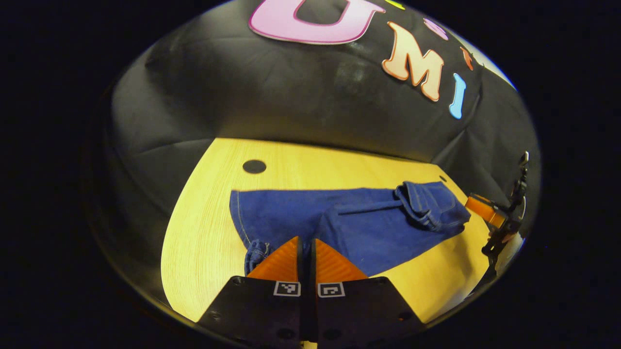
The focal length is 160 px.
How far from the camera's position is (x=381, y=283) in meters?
0.061

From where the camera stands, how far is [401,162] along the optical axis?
57.9 cm

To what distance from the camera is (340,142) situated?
0.472m

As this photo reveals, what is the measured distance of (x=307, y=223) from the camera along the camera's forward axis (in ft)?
0.821

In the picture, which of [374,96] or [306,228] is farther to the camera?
[374,96]

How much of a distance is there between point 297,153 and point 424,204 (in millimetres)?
368

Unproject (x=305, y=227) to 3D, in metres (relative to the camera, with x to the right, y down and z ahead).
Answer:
(-0.008, 0.092, 0.245)

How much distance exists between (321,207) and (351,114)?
0.299 m

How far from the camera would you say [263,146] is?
41.7 centimetres

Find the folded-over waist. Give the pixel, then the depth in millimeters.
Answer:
[429, 203], 303 millimeters

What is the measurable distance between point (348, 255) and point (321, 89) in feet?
1.297

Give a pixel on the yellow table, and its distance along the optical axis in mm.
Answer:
(203, 218), 209 mm

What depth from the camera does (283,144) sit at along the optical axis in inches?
17.43

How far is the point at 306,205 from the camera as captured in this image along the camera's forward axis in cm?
28.2

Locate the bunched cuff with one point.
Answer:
(255, 255)

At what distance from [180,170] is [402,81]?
2.517 feet

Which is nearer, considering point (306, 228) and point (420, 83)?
point (306, 228)

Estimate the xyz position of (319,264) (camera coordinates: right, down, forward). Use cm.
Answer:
(0.6, 7.1, 9.6)

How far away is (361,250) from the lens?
8.50 inches

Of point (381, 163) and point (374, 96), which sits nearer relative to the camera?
point (374, 96)
